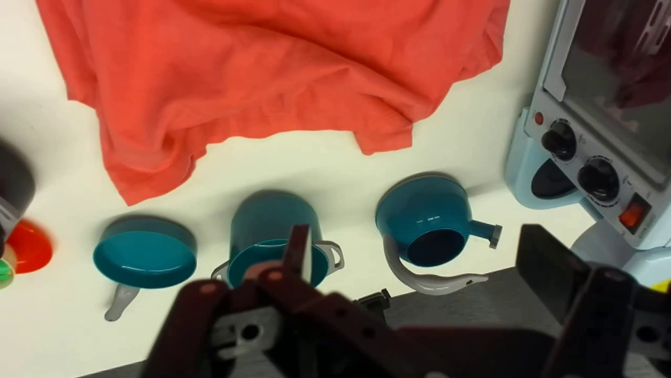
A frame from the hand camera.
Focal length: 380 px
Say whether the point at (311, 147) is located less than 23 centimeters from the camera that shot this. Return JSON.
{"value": false}

